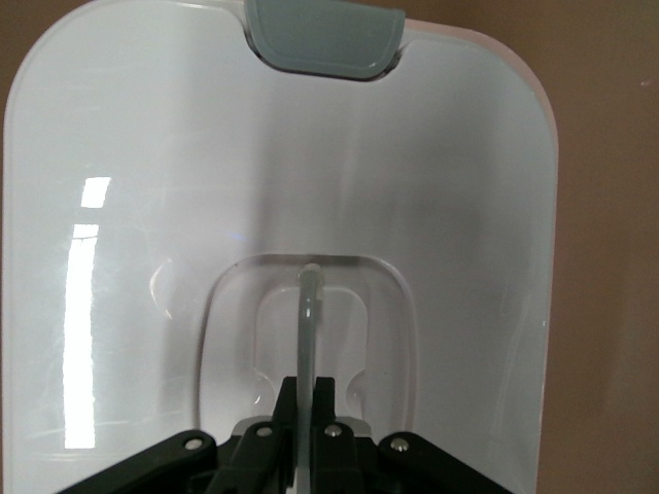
closer to viewer point (253, 358) vs point (596, 257): point (253, 358)
point (106, 192) distance to camera: 16.8 cm
sensor-to-point (254, 137) distance: 17.8 cm
est. distance point (254, 137) to point (596, 257): 34.8 cm
estimated 3D distance, point (446, 196) to point (253, 358): 12.0 cm
distance point (571, 412) to point (106, 192): 42.6 cm
point (571, 412) range from camera: 37.8 cm
